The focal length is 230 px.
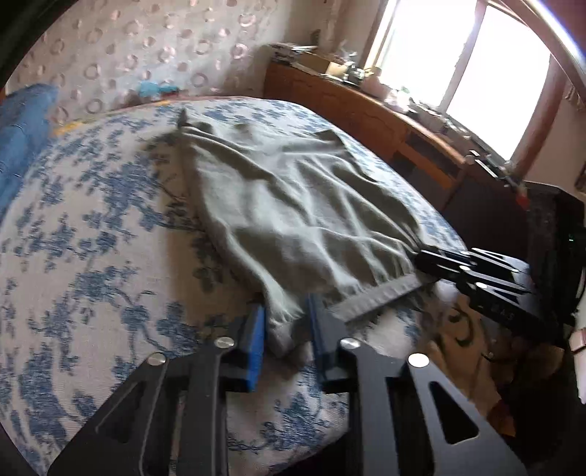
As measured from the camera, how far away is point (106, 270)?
0.367 ft

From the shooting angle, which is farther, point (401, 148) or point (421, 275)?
point (401, 148)

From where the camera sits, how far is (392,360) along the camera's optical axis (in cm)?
6.7

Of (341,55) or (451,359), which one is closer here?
(451,359)

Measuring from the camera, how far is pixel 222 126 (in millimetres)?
252

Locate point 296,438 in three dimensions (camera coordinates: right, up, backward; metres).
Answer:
(0.004, -0.096, -0.083)

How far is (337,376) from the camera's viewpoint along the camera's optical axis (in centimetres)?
6.5

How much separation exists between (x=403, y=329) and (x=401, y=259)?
5.7 centimetres

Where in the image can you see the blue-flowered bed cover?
(92,256)

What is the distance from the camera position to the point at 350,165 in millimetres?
255

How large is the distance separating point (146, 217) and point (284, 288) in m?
0.116

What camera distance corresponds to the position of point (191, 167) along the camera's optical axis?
0.588 ft

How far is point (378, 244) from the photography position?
0.168 metres

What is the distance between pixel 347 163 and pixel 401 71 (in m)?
1.796

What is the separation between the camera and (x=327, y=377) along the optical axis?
0.211ft

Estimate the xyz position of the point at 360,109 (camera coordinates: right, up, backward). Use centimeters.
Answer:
(46.4, 87.6, -119.7)

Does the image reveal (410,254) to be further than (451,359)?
No

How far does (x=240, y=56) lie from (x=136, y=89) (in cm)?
91.4
